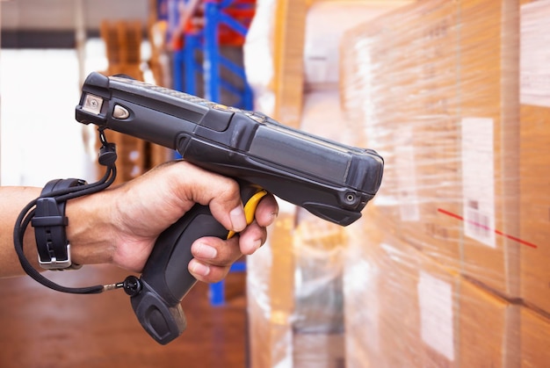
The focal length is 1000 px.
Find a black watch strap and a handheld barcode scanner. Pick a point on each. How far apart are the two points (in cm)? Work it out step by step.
Black watch strap: at (53, 227), depth ≈ 72.8 cm
Handheld barcode scanner: at (223, 155), depth ≈ 68.8 cm
Difference across the image ≈ 13.6 cm
Depth difference = 72.8 − 68.8 = 4.0 cm
Total distance = √(difference across the image² + depth difference²) = √(13.6² + 4.0²) = 14.2 cm
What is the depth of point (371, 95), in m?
0.967
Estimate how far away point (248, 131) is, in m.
0.685
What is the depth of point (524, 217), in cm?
67.0
